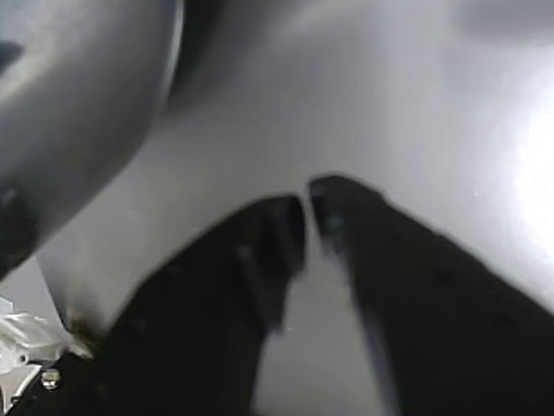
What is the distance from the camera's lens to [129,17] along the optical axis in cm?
14.0

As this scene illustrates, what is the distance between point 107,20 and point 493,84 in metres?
0.070

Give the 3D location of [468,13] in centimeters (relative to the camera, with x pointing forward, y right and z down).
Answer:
(13.1, 3.3, -3.5)

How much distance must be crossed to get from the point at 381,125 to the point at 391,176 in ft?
0.041

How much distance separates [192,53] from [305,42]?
3.7 cm

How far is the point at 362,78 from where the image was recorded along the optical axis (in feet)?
0.512

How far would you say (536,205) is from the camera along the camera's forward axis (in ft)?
0.477

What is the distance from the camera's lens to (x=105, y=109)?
0.148 meters

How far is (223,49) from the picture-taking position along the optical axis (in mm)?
178

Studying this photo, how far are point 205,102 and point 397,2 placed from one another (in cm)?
6.9

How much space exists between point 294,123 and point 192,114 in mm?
34

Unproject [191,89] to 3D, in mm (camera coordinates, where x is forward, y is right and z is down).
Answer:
(195, -22, -30)

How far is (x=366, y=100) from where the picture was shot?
159 mm

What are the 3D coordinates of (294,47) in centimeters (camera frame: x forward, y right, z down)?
(16.3, 0.3, -3.4)

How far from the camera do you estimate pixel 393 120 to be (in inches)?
6.20

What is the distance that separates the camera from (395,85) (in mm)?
152

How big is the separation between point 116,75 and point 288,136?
5.0 cm

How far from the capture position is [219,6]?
0.171m
